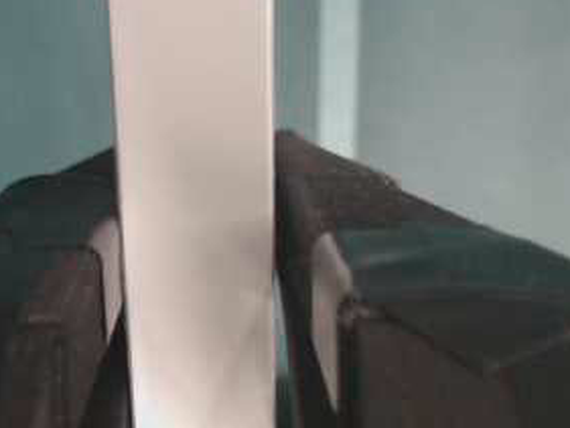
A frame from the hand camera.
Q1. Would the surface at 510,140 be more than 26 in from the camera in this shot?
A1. nope

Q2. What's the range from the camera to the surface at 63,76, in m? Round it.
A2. 0.43 m or so.

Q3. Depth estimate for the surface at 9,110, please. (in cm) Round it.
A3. It's 44 cm away.

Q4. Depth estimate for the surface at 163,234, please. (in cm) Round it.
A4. Somewhere near 13 cm.

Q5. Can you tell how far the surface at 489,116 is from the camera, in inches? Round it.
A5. I'd estimate 17 in.

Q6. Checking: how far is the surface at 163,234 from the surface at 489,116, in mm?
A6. Estimated: 325 mm.

